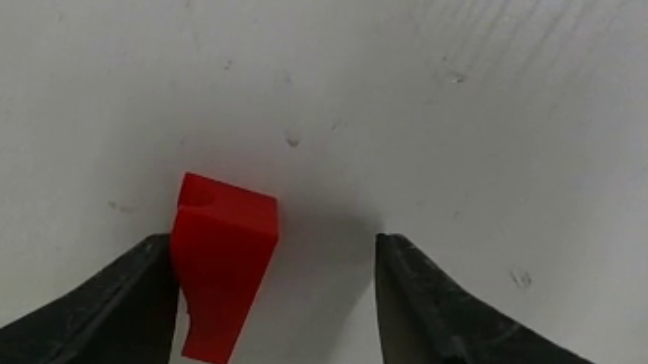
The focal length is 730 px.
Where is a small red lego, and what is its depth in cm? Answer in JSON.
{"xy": [223, 262], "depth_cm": 13.5}
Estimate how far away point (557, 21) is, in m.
0.135
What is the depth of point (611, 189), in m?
0.150
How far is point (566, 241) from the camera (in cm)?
15.5
